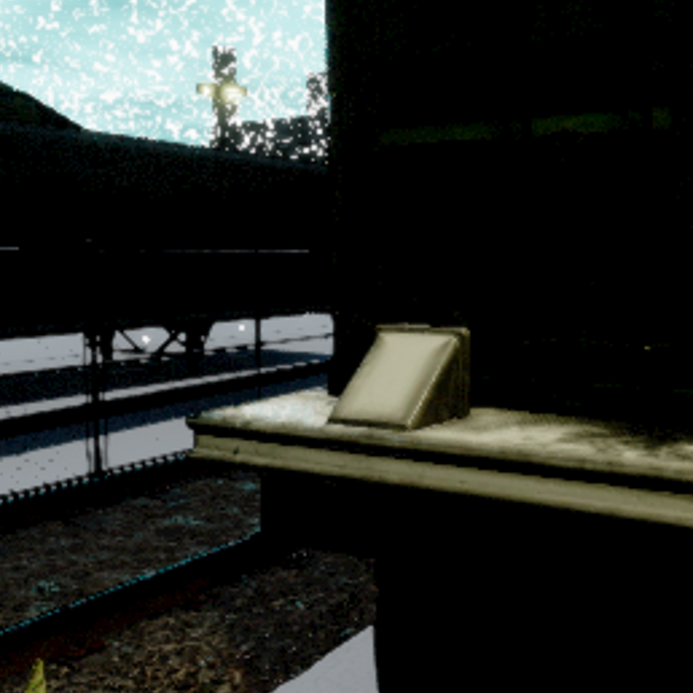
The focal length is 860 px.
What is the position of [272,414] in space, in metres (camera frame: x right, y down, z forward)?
(-0.18, 0.20, 2.62)

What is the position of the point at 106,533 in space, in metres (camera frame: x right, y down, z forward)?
(-1.58, 1.30, 6.62)

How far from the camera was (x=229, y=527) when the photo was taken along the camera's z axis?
6.55 meters

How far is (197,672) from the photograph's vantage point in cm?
439

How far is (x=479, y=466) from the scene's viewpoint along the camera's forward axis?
2.09 meters

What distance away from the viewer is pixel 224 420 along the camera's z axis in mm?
2602

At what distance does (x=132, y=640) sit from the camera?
4.69 metres

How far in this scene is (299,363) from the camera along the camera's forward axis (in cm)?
1641

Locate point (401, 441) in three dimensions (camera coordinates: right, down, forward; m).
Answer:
(0.16, 0.24, 2.21)

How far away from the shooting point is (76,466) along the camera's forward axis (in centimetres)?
948

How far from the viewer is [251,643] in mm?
4650

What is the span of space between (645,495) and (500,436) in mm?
450

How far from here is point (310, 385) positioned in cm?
1695
